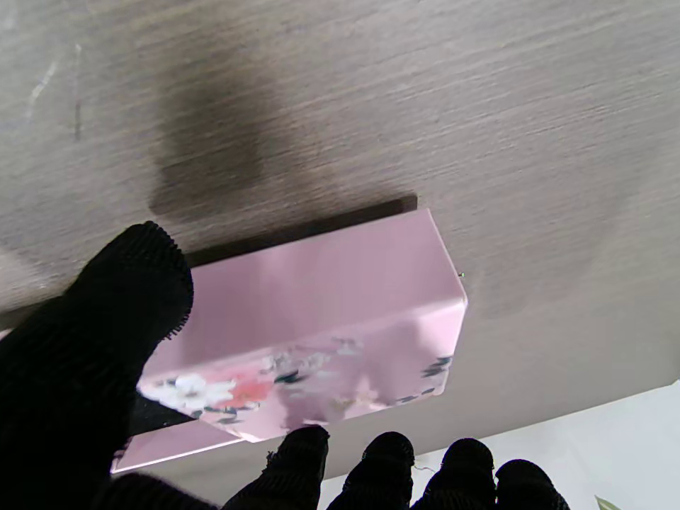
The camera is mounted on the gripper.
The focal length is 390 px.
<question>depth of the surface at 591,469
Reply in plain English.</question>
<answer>Looking through the camera, the surface at 591,469 is about 41.8cm away.</answer>
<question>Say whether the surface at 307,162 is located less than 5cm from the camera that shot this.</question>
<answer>Nope</answer>
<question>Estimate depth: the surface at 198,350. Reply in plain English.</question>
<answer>From where the picture was taken, the surface at 198,350 is about 9.6cm away.</answer>
